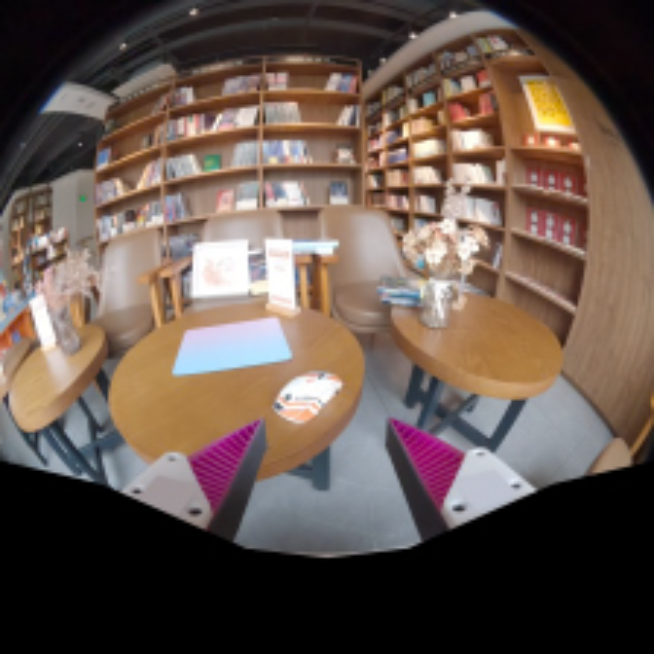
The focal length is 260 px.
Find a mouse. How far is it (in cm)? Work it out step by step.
Pixel: (308, 395)
Edge pixels: (291, 379), (320, 408)
Span in pixels = sqrt((320 - 291)**2 + (408 - 379)**2) = 41 px
True span ~ 6.5 cm
Depth = focal length * true span / span in pixels = 260 * 6.5 / 41 = 41.2 cm
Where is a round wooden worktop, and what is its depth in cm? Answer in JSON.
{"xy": [162, 410], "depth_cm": 35.8}
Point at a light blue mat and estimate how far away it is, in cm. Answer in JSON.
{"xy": [232, 345], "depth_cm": 55.5}
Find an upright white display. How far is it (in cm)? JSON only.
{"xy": [223, 270], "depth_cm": 115.3}
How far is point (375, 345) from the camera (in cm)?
148.9
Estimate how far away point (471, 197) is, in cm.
184.1
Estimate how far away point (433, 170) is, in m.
2.279
